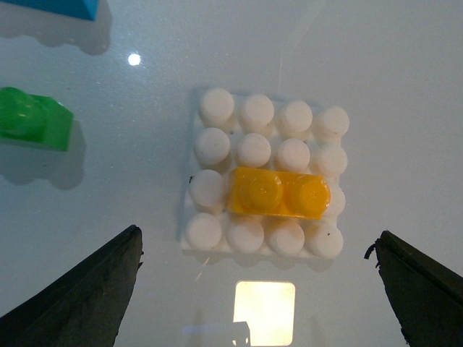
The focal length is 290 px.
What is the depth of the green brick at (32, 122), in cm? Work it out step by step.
Physical size ≈ 3.1 cm
Edge pixels: (28, 143), (39, 95)
Apparent size = √((39 − 28)² + (143 − 95)²) = 49 px
Distance = focal length × physical size ÷ apparent size = 290 × 3.1 ÷ 49 = 18.3 cm
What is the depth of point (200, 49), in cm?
25.0
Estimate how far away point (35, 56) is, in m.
0.226
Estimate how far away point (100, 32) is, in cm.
23.7
